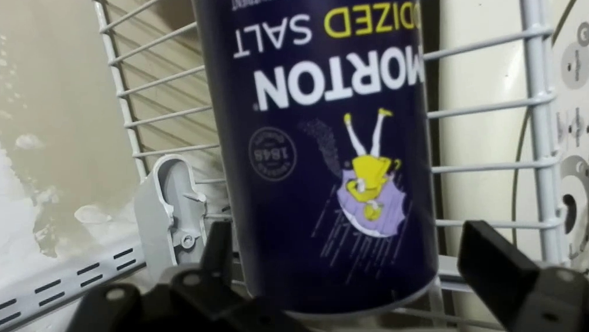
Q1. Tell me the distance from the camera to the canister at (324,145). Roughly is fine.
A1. From where the picture was taken, the canister at (324,145) is about 138 millimeters away.

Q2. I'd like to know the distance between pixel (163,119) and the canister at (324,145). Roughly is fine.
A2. The segment joining pixel (163,119) and the canister at (324,145) has a length of 278 millimeters.

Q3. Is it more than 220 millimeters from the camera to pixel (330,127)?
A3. no

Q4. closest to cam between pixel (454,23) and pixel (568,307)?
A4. Pixel (454,23) and pixel (568,307) differ in depth, and the closer of them is pixel (568,307).

